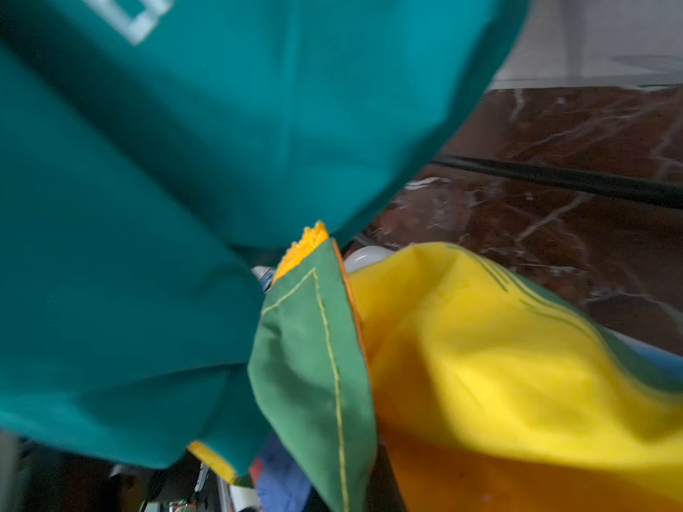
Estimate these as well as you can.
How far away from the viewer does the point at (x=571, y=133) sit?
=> 33.7 centimetres
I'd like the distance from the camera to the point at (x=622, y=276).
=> 24.5 centimetres
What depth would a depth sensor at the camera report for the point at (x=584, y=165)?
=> 30.9 centimetres
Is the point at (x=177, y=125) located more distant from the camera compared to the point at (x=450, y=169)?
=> nope
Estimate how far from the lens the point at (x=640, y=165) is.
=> 27.4 centimetres
